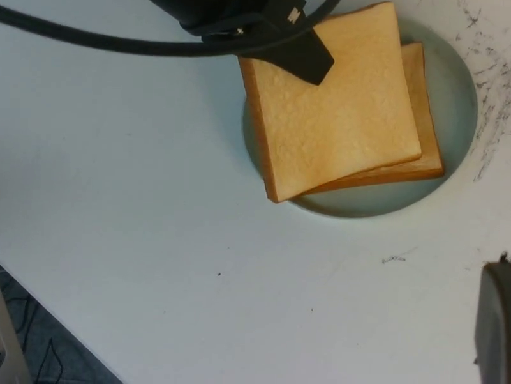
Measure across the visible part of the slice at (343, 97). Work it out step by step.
True span ≈ 12.2 cm
Edge pixels: (254, 125), (405, 79)
Span in the image = √((405 − 254)² + (125 − 79)²) = 158 px
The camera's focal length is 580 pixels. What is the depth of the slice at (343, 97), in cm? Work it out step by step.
Distance = focal length × true span ÷ span in the image = 580 × 12.2 ÷ 158 = 44.8 cm
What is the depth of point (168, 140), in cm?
50.1
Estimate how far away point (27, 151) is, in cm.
52.3
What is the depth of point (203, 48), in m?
0.343
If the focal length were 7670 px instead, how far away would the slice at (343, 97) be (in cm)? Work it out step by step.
Distance = focal length × true span ÷ span in the image = 7670 × 12.2 ÷ 158 = 592.2 cm
